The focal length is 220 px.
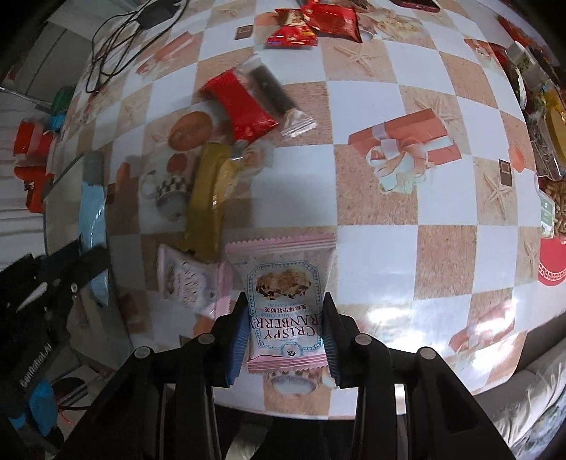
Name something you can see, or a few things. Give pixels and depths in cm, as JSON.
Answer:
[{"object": "pink cranberry crisp packet", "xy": [283, 294], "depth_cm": 10.5}]

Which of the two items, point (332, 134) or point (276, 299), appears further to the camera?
point (332, 134)

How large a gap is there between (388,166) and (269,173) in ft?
0.311

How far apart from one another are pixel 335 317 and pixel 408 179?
0.124 metres

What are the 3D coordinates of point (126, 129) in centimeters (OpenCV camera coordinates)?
(-19.6, -13.9, 19.1)

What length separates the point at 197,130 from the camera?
0.174 m

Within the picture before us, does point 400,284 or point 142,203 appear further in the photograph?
point 142,203

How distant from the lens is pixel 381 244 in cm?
15.8

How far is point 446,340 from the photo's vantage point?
15.2cm

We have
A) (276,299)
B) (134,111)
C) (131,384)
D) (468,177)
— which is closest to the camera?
(131,384)

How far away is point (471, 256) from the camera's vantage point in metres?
0.142

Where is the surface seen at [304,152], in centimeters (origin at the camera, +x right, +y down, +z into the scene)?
(1.5, -7.0, 16.0)

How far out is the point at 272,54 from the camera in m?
0.153

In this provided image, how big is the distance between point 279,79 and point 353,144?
91 mm

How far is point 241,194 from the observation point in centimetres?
17.3

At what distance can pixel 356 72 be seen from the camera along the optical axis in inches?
5.64

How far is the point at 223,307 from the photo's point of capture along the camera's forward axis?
0.584 ft

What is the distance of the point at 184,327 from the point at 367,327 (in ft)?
0.586
